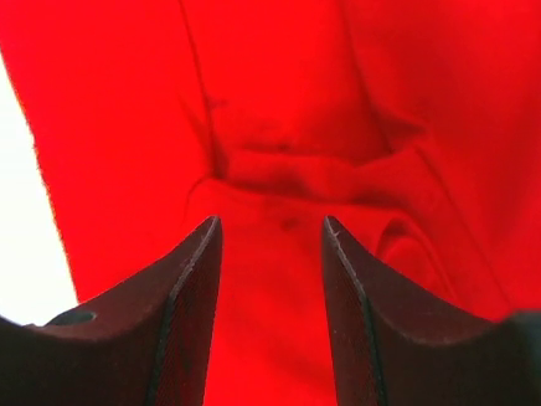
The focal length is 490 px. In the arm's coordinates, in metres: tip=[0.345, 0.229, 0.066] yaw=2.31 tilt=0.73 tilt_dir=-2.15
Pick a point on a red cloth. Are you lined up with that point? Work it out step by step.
Red cloth: pixel (416, 50)
Going straight down, the gripper lands at: (290, 201)
Error right in the image ≈ 0.043 m
Error up in the image ≈ 0.056 m
Image right, in the arm's axes = (cos(yaw), sin(yaw)) = (cos(2.31), sin(2.31)) = (-0.674, 0.739)
Image up, in the arm's axes = (-sin(yaw), cos(yaw)) = (-0.739, -0.674)
Move = error right × image right + error up × image up = 0.043 × (-0.674, 0.739) + 0.056 × (-0.739, -0.674) = (-0.070, -0.006) m
Goal = tip + move = (0.345, 0.229) + (-0.070, -0.006) = (0.275, 0.223) m
Distance to move = √((-0.070)² + (-0.006)²) = 0.070 m
Lined up (within 0.02 m)? 0.070 ≥ 0.02, so no
